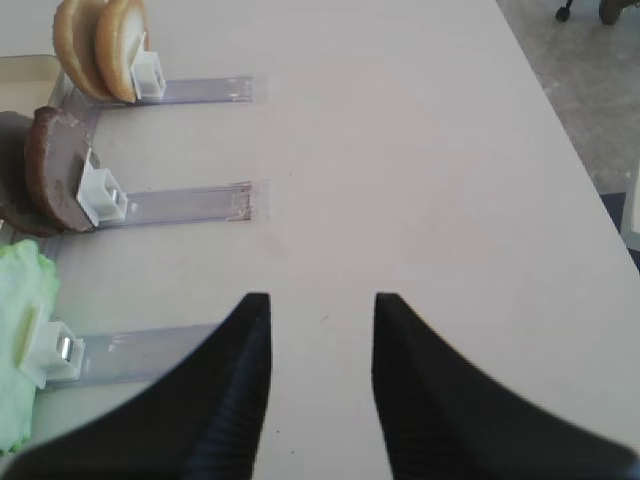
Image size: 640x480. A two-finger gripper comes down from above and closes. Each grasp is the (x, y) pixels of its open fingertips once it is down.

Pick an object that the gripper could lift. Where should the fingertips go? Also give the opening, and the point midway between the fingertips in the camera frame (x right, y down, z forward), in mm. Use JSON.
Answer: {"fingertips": [[22, 139], [104, 158]], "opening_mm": 67, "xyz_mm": [-187, -54, 354]}

